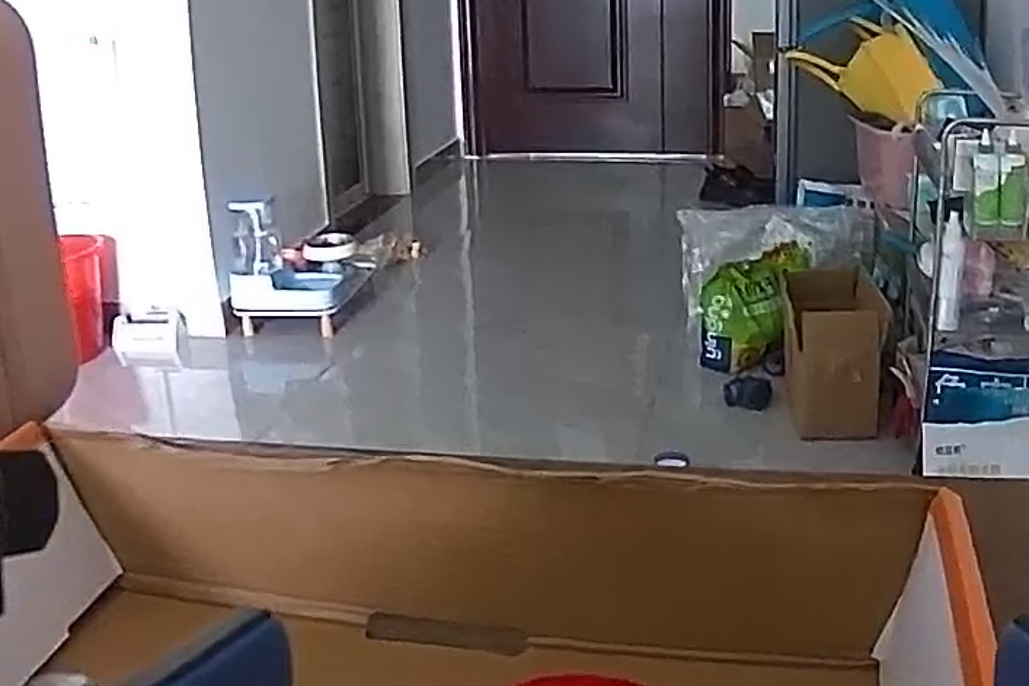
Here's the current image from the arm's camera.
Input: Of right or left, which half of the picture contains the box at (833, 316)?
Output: Right.
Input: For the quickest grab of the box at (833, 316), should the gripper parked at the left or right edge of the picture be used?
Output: Right.
